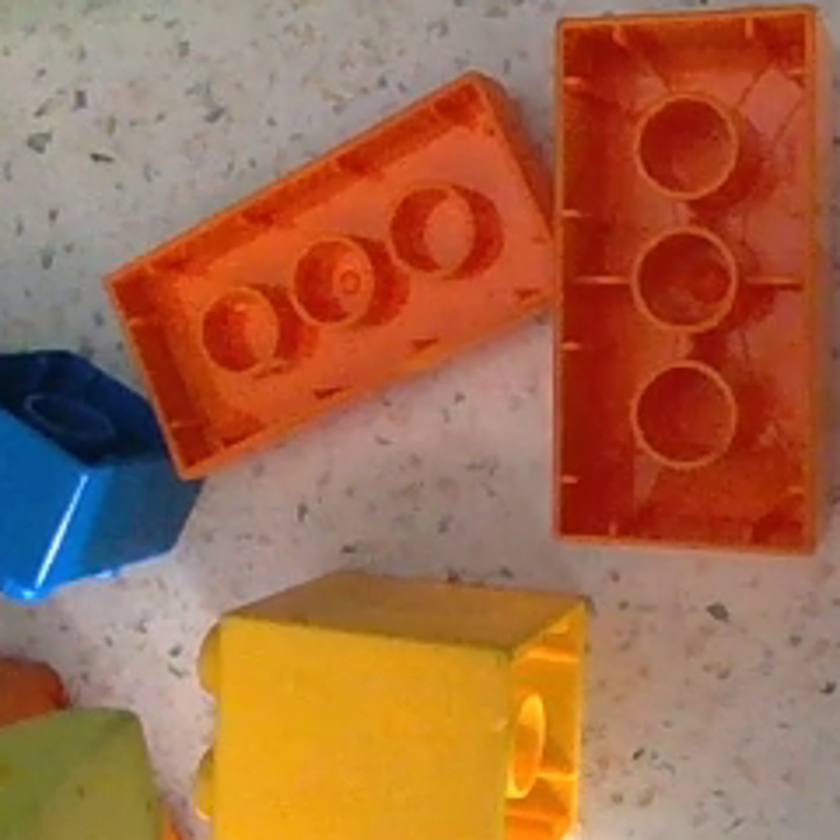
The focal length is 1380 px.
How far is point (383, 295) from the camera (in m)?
0.187
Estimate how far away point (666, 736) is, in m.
0.184
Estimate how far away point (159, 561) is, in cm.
20.8
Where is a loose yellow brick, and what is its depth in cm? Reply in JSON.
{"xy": [397, 740], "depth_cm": 16.1}
